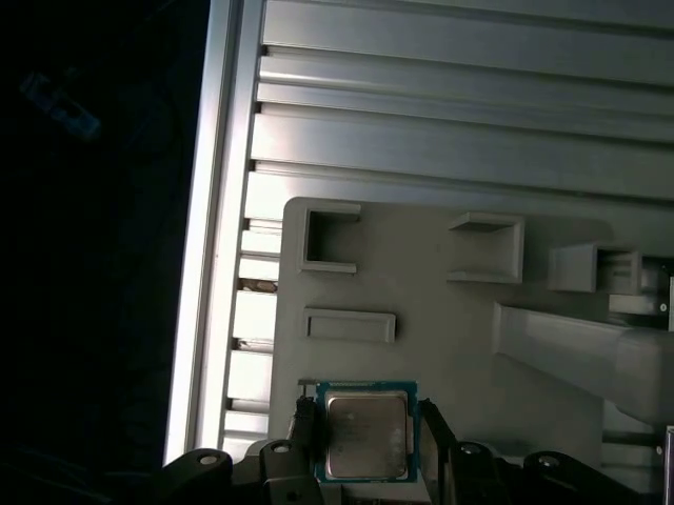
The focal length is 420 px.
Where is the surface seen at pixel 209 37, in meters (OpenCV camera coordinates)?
(-0.086, -0.152, 0.281)

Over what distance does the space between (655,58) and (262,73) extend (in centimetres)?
26.8

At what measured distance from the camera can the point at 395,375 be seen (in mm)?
268

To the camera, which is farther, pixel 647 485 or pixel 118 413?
pixel 118 413

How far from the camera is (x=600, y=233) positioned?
27.6cm

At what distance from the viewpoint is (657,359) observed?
0.132m

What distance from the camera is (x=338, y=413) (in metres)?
0.151

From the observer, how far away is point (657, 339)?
0.134 m

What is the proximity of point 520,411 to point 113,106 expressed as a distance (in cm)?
122.7

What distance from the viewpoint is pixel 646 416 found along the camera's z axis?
0.437 feet

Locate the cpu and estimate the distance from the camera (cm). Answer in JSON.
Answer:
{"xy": [363, 437], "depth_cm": 15.0}

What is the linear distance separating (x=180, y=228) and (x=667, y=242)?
3.450 ft

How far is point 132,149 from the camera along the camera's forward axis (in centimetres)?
111.5

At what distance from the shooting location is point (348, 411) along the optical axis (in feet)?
0.495

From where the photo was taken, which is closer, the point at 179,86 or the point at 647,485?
the point at 647,485

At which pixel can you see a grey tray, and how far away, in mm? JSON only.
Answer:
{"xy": [442, 337], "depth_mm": 269}

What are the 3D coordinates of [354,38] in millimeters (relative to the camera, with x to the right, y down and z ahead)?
(13, -152, 283)

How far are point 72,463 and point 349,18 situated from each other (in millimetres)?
1301
